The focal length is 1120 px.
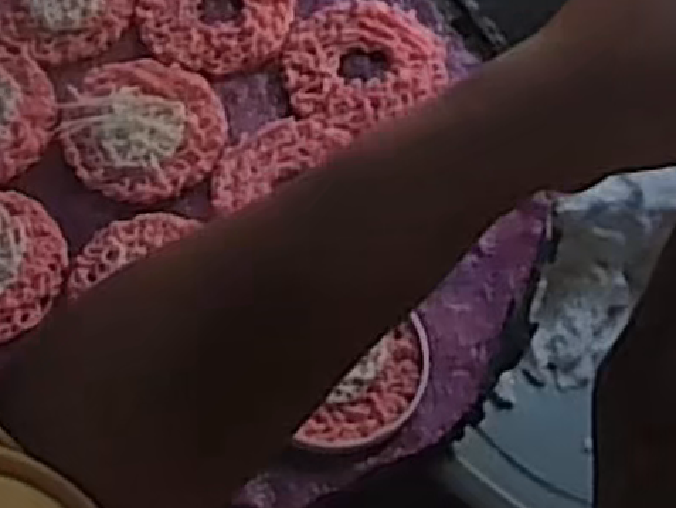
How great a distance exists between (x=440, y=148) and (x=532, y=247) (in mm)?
226

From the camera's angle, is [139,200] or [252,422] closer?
[252,422]

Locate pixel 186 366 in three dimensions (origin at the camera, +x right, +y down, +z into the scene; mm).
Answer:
(-42, 31, 310)

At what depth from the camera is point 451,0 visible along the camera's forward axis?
598 millimetres

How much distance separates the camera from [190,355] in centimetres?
30.9

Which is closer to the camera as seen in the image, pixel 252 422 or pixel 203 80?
pixel 252 422

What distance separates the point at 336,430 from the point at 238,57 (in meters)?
0.20

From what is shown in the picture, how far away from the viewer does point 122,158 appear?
0.54m

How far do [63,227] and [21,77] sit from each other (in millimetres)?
89

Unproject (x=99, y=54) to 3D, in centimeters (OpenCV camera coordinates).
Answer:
(-12.4, -10.4, 57.2)

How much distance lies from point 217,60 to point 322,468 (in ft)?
0.72

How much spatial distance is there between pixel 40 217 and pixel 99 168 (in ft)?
0.12

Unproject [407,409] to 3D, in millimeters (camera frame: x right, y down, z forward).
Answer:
(29, 66, 492)

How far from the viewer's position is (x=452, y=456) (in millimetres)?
501

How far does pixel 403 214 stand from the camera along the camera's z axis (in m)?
0.32

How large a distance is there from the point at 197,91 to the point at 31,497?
301 mm

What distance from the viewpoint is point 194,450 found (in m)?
0.33

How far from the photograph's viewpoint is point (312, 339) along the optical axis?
336 millimetres

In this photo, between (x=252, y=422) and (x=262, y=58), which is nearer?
(x=252, y=422)

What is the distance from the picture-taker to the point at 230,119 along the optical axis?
21.95 inches

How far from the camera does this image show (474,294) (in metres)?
0.52
